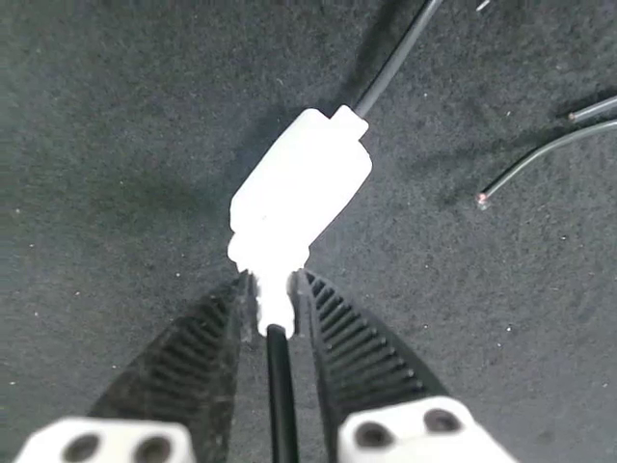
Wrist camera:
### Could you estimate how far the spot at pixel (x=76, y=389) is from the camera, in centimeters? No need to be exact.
Approximately 21 centimeters.

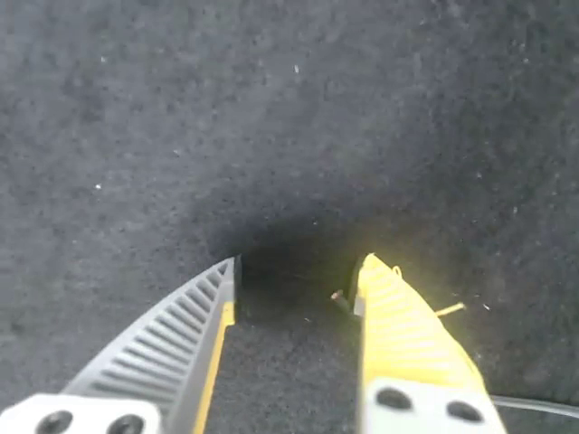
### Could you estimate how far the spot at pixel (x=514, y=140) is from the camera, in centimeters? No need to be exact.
Approximately 11 centimeters.

